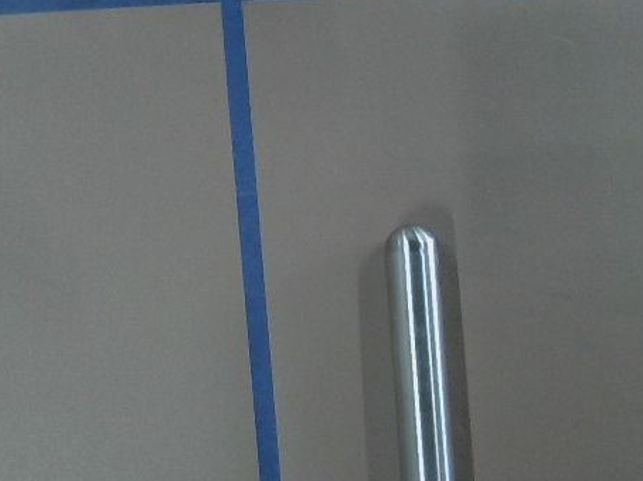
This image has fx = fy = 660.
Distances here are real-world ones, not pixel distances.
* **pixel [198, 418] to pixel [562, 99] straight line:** 0.23 m
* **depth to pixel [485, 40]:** 0.31 m
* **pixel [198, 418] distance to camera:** 0.30 m
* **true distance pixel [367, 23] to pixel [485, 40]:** 0.06 m
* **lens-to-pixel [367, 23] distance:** 0.31 m
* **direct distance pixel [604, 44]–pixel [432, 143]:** 0.09 m
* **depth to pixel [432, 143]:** 0.31 m
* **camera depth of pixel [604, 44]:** 0.32 m
